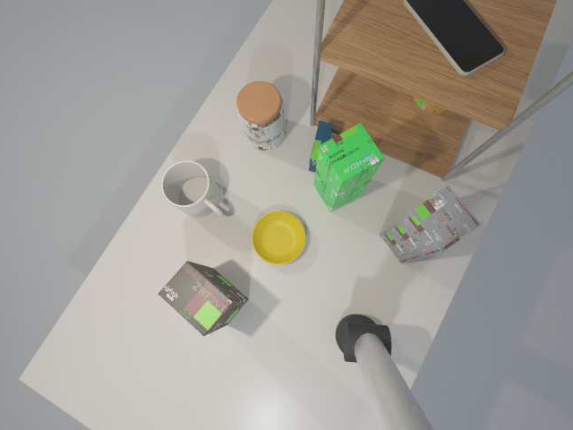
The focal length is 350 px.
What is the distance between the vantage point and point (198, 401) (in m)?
0.659

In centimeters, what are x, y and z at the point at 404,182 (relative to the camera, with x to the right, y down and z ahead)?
(24.6, -6.9, 73.3)

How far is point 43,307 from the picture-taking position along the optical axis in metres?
1.375

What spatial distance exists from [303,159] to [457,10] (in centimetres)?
36.9

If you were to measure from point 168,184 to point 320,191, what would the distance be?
0.974 feet

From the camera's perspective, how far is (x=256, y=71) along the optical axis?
31.55 inches

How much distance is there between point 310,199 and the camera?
73.3cm

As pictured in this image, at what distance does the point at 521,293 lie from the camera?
131.8 centimetres

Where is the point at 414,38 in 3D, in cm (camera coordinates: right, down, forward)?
(19.5, -26.8, 53.4)

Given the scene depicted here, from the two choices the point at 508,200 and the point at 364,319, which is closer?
the point at 364,319

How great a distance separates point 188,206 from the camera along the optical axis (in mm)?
644

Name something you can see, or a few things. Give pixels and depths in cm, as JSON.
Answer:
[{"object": "box", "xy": [430, 227], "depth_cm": 50.4}, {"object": "bowl", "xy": [278, 237], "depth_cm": 71.5}, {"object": "mug", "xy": [190, 188], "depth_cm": 74.4}]

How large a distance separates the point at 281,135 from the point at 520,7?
1.458 ft

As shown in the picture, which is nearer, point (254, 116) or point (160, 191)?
point (254, 116)

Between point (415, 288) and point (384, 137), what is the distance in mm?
313

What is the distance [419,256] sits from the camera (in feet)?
1.919

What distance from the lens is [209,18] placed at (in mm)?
1625
